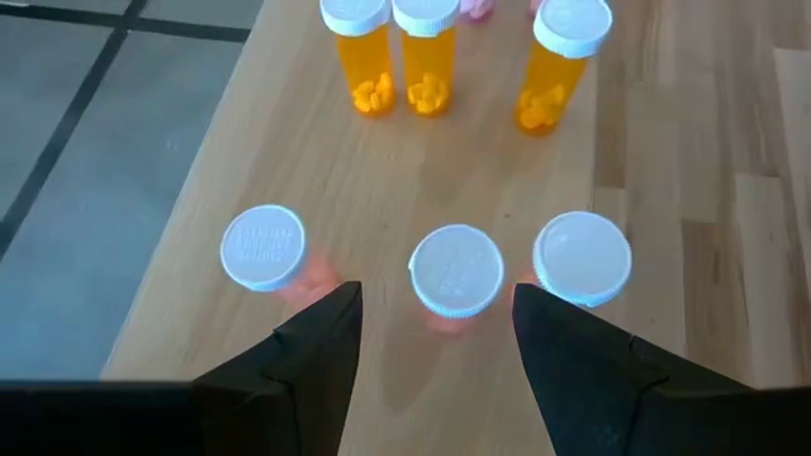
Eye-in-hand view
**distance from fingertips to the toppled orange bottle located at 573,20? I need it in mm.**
112 millimetres

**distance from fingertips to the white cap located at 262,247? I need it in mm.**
56 millimetres

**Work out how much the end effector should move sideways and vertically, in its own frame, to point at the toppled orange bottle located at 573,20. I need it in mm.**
49 millimetres right, 76 millimetres up

